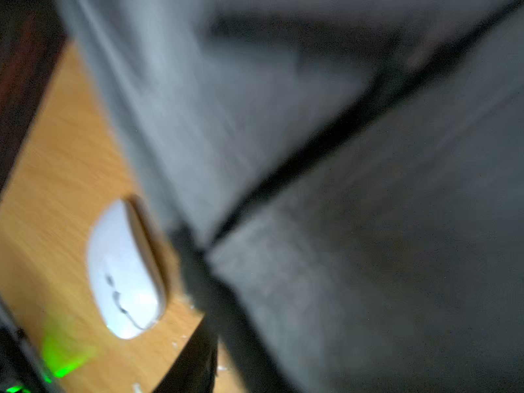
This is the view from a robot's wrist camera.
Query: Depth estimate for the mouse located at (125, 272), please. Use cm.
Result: 17.1 cm
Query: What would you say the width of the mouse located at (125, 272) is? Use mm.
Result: 61 mm
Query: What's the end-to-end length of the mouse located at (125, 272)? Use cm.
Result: 10.7 cm
